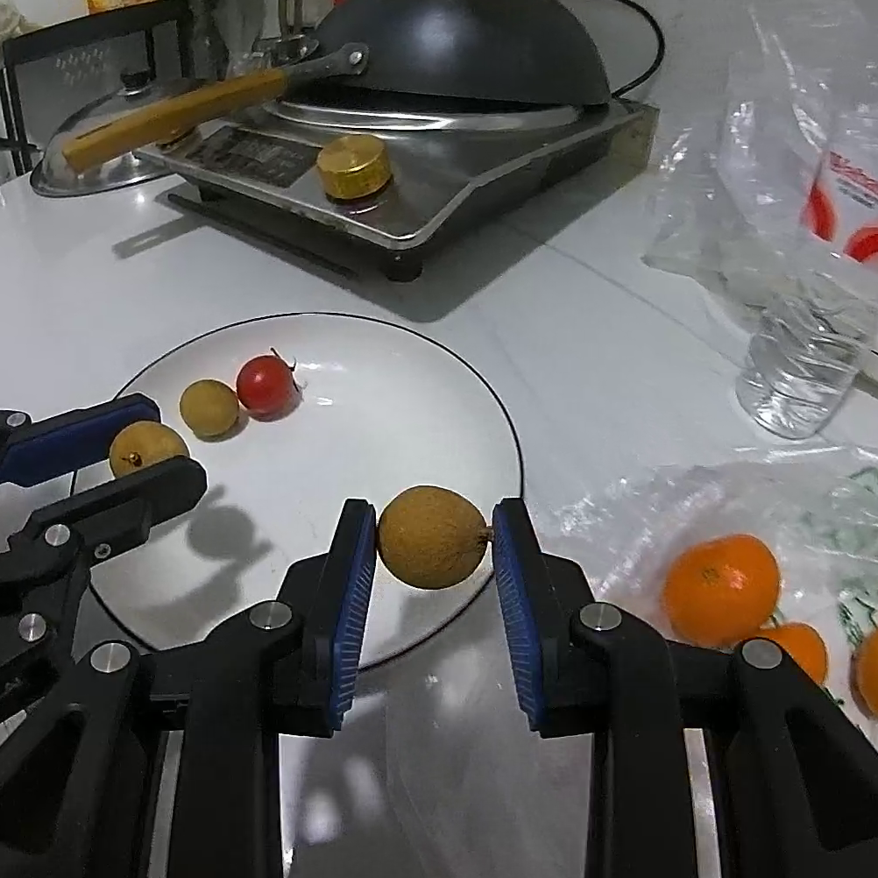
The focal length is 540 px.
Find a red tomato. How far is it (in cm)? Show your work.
Pixel: (266, 389)
Edges: (253, 358), (279, 413)
Size in the image = sqrt((279 - 253)^2 + (413 - 358)^2) = 61 px
Actual size: about 2.7 cm
Distance from the camera = focal length * actual size / size in the image = 540 * 2.7 / 61 = 23.9 cm
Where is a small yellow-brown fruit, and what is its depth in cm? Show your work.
Pixel: (432, 535)
Edges: (384, 511), (478, 565)
Size in the image = sqrt((478 - 384)^2 + (565 - 511)^2) = 108 px
Actual size: about 2.4 cm
Distance from the camera = focal length * actual size / size in the image = 540 * 2.4 / 108 = 12.0 cm
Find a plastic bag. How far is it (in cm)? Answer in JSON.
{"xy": [870, 535], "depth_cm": 17.7}
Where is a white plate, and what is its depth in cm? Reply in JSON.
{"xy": [393, 413], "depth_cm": 24.3}
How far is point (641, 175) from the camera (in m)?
0.547
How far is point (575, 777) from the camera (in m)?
0.130
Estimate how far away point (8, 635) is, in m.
0.076
